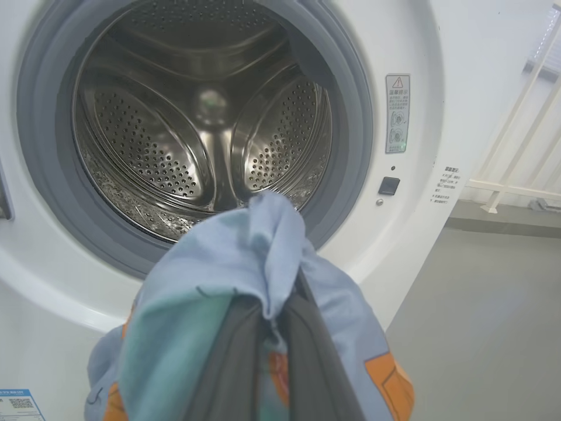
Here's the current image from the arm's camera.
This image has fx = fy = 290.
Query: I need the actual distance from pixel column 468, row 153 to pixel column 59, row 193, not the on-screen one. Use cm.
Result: approximately 41.1cm
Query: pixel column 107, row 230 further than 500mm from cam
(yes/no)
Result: no
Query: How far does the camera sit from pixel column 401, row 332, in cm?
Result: approximately 73.1cm
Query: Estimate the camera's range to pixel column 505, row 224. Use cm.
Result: approximately 131.3cm
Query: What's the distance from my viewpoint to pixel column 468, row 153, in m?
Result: approximately 0.310m
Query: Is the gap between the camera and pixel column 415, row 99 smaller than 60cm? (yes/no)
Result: yes
